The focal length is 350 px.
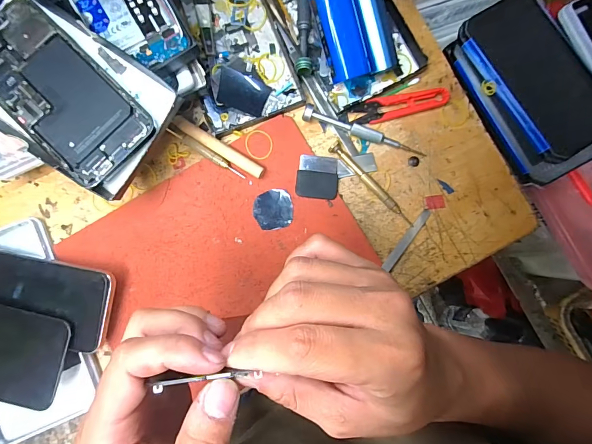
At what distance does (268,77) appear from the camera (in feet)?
1.156

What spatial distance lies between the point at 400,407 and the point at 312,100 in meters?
0.278

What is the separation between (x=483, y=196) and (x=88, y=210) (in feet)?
1.271

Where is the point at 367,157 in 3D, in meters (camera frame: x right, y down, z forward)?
(0.071, -0.064, 0.350)

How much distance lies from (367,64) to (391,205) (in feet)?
0.439

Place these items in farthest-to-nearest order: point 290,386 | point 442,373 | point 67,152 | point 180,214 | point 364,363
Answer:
1. point 180,214
2. point 67,152
3. point 442,373
4. point 290,386
5. point 364,363

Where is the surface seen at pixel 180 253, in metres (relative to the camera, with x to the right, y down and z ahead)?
(-0.109, 0.030, 0.334)

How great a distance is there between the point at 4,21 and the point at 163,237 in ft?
0.703

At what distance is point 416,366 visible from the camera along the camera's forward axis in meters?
0.154

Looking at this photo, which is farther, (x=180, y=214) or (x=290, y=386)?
(x=180, y=214)

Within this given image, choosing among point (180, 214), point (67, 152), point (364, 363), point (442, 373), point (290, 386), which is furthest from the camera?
point (180, 214)

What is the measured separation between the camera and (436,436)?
0.279 metres

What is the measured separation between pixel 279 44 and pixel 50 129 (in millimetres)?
218

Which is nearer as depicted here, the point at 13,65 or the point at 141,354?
the point at 141,354

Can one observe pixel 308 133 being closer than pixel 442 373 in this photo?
No

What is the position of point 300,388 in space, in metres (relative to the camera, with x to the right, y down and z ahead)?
(0.002, 0.083, 0.177)

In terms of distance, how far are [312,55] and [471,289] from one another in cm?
64.3

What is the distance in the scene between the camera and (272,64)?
35.3cm

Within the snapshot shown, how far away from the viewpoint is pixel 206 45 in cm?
34.1

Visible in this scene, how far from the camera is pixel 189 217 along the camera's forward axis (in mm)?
337

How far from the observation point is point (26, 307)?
1.007 ft

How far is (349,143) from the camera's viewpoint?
0.352 meters

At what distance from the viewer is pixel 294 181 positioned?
34.2 centimetres
